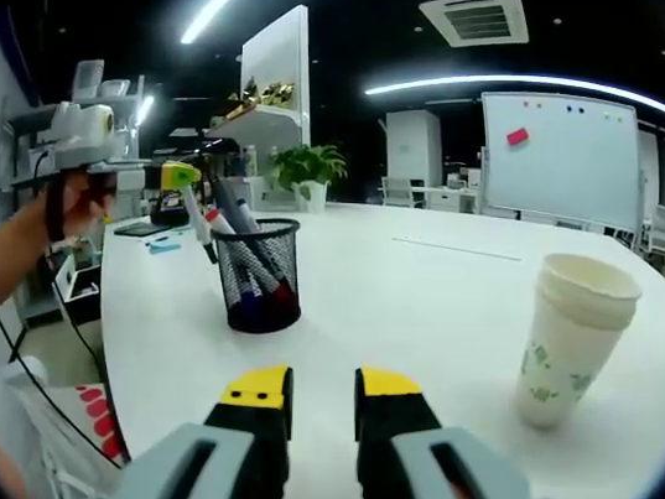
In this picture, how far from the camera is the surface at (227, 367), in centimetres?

18.4 centimetres

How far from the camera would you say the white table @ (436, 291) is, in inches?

12.5 inches

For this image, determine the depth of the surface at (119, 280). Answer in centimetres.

34.9 centimetres

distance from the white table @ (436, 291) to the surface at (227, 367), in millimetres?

260 millimetres

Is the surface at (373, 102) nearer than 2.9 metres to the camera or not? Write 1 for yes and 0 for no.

0

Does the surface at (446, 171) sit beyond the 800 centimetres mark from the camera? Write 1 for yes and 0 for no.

0

